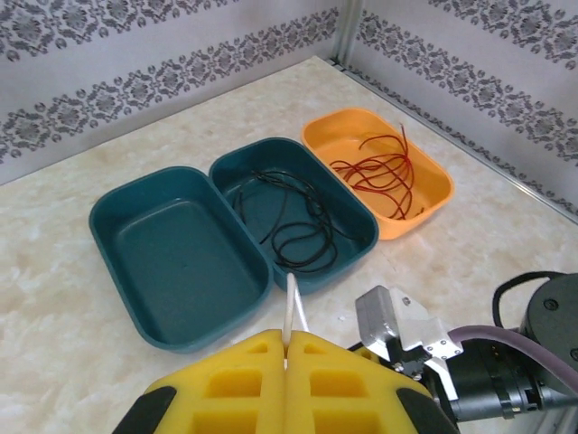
how far is it the spot at pixel (414, 291) to the spot at pixel (488, 368)
A: 0.257 meters B: 0.556 meters
A
What distance separates the spot at pixel (95, 383) from the camera?
A: 0.393 meters B: 0.826 meters C: 3.653 meters D: 1.737 meters
A
Distance from camera to the spot at pixel (255, 330): does it exceed 0.3 meters?
A: No B: Yes
B
hey which is further back, the spot at pixel (414, 291) or the spot at pixel (488, 368)
A: the spot at pixel (414, 291) B: the spot at pixel (488, 368)
A
what depth is the spot at pixel (323, 246) at
A: 0.817 meters B: 1.283 meters C: 0.520 meters D: 2.015 meters
C
How far from the camera would you say the spot at pixel (279, 70) is?
A: 3.183 meters B: 1.597 meters C: 0.801 meters
C
Judge whether the spot at pixel (199, 54) lies more than 0.4 meters away from the camera.
A: Yes B: No
A
what is distance between the spot at pixel (279, 70) and the spot at pixel (95, 383)
A: 0.430 meters B: 0.165 meters C: 0.266 meters D: 0.692 meters
D
